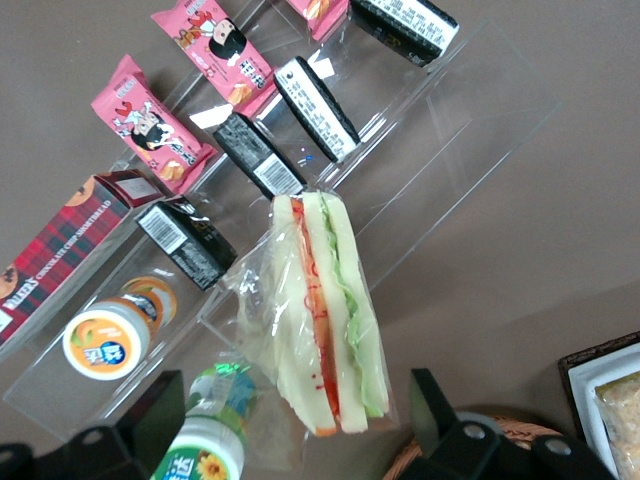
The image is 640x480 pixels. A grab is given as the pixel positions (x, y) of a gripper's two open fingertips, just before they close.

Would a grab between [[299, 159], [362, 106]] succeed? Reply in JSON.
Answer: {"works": true}

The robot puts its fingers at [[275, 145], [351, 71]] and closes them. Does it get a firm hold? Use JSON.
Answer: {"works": true}

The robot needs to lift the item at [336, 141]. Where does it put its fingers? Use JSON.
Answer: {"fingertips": [[292, 137], [346, 95]]}

